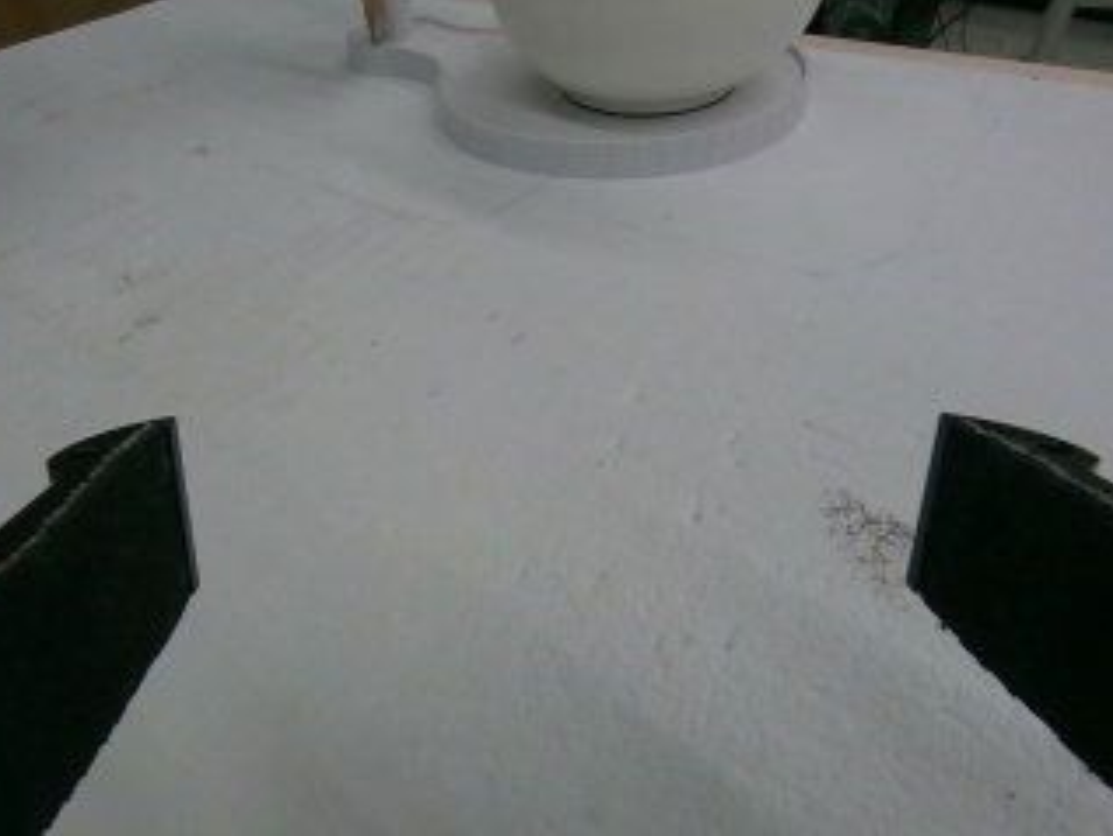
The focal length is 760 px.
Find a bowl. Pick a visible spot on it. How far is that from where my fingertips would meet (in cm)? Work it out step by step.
Where the fingertips would meet: pixel (528, 459), depth: about 11.2 cm
Bowl: pixel (645, 57), depth: about 27.7 cm
Ahead = object depth - fingertip depth = 27.7 - 11.2 = 16.5 cm
Right of the fingertips: about 5.6 cm
Down from the fingertips: about -13.7 cm
Total distance = sqrt(ahead^2 + right^2 + down^2) = sqrt(16.5^2 + 5.6^2 + (-13.7)^2) = 22.2 cm
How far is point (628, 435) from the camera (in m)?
0.195
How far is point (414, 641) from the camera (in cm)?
15.7
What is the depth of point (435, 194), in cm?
30.4
